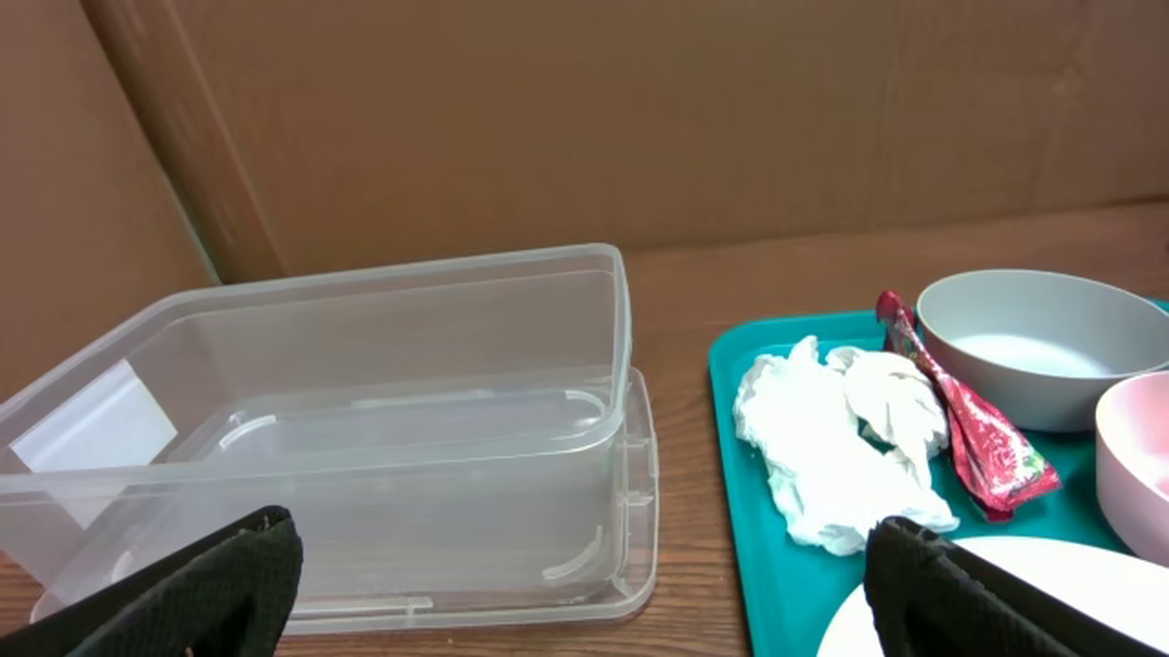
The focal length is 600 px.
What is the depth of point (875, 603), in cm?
9.4
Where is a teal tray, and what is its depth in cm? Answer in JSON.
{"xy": [800, 581], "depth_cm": 26.2}
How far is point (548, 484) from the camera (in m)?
0.23
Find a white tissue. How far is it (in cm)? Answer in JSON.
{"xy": [842, 486], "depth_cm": 28.1}
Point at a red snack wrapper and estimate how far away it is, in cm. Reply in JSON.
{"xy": [1009, 475], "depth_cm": 27.2}
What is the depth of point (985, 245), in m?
0.51
